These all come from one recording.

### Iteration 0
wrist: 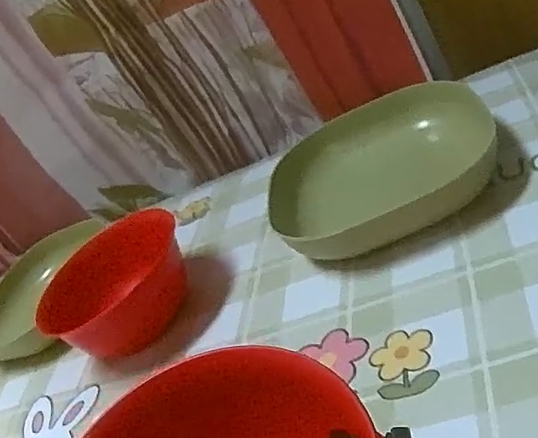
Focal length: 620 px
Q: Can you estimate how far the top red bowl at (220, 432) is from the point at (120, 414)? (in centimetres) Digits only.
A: 3.3
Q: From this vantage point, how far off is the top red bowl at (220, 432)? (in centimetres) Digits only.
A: 19.3
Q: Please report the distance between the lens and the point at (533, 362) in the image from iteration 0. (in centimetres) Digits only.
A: 24.0

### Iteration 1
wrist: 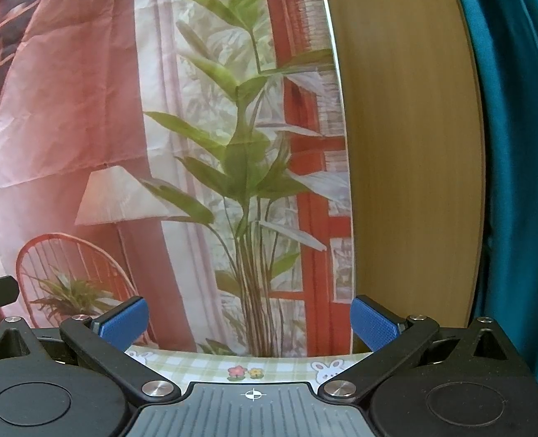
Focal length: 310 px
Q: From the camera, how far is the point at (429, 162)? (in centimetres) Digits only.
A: 57.7
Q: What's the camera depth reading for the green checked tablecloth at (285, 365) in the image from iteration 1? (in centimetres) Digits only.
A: 64.0
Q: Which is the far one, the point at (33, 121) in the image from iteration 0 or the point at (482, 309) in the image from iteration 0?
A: point at (33, 121) in the image from iteration 0
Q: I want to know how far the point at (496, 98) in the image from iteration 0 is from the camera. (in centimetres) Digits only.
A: 43.1
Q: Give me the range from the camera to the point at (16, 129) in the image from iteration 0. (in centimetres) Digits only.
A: 61.4
